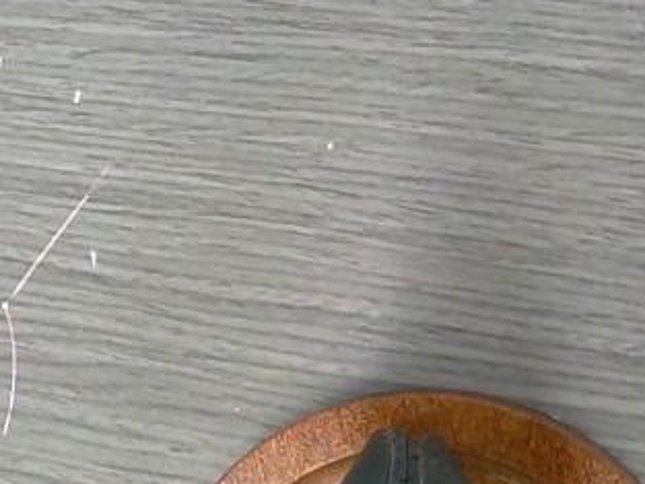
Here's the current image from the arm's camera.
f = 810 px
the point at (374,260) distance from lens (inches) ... 6
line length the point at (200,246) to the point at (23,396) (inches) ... 2
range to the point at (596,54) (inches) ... 6
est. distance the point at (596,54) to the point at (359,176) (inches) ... 2
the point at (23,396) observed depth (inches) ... 7
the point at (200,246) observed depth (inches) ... 7
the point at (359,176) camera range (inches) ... 7
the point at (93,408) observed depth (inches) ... 7
